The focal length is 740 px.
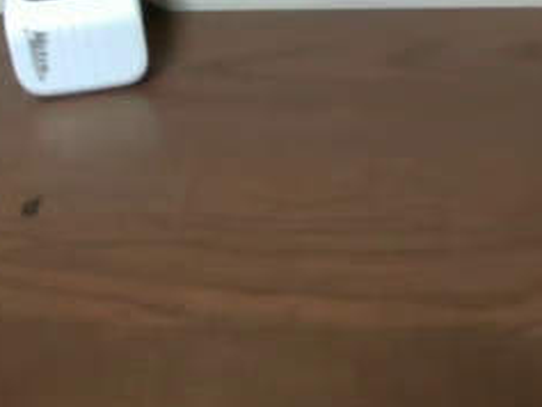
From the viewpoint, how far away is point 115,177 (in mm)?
432

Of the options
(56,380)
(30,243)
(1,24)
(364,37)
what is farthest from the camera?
(1,24)

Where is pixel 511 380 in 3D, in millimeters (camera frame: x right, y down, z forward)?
(95, 69, 294)

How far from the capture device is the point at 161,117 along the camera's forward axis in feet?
1.575

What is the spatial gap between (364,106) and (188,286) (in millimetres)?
182

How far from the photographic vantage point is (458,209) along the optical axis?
38.1 centimetres

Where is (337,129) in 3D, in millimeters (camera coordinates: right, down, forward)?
(41, -46, 452)

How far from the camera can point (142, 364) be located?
320 mm

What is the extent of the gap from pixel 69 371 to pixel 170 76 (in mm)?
261

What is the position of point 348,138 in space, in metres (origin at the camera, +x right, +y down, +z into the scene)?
(0.047, -0.040, 0.442)

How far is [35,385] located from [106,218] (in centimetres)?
10.7

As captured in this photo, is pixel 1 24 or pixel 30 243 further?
pixel 1 24

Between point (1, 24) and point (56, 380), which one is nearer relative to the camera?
point (56, 380)

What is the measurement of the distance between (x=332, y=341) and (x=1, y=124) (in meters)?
0.284

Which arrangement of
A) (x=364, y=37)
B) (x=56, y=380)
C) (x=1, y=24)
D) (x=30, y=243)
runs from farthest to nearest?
(x=1, y=24), (x=364, y=37), (x=30, y=243), (x=56, y=380)

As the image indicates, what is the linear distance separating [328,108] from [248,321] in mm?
184

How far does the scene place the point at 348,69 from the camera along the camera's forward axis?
0.512 m

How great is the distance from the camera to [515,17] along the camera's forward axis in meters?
0.561

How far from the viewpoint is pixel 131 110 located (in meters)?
0.492

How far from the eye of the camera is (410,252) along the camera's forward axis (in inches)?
14.07

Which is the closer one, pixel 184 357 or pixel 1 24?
pixel 184 357

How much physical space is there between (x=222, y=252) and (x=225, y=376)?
0.246 feet

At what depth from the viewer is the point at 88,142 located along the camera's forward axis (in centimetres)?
46.4
